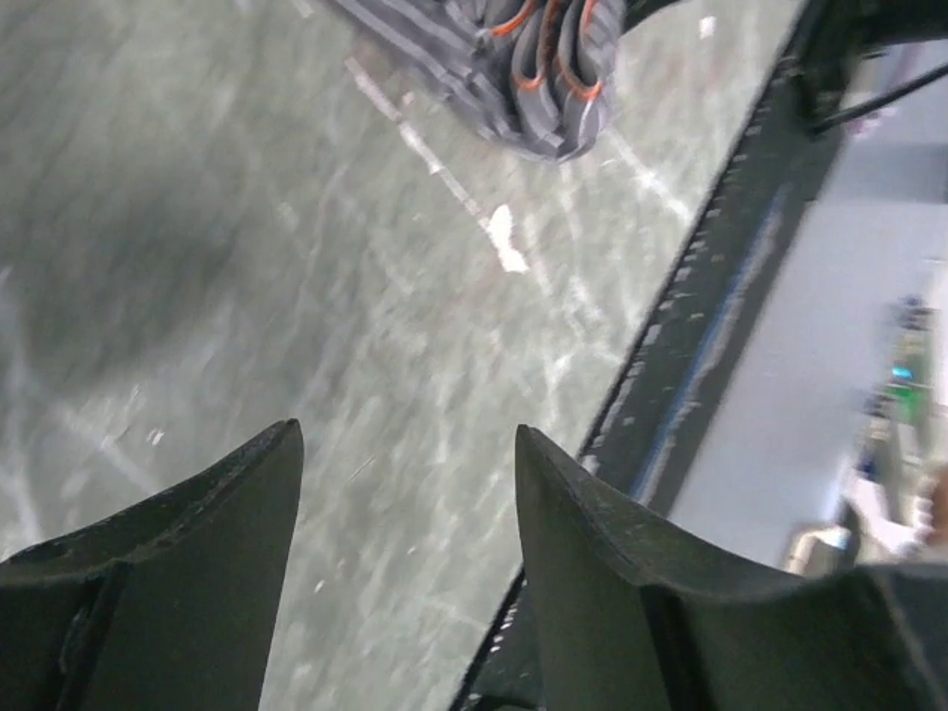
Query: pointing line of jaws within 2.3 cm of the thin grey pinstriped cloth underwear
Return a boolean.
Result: false
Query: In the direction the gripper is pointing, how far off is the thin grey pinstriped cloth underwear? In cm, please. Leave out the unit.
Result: 12.7
